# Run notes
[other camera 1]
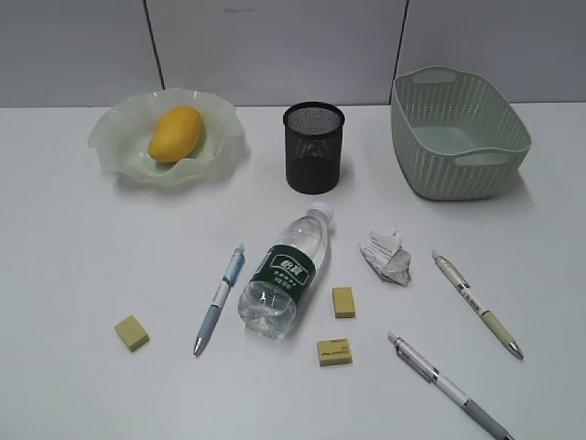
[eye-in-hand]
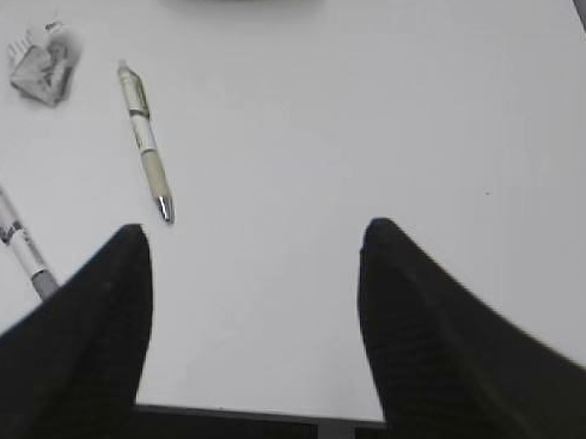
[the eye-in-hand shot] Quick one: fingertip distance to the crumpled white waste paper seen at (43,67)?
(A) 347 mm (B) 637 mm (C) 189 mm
A
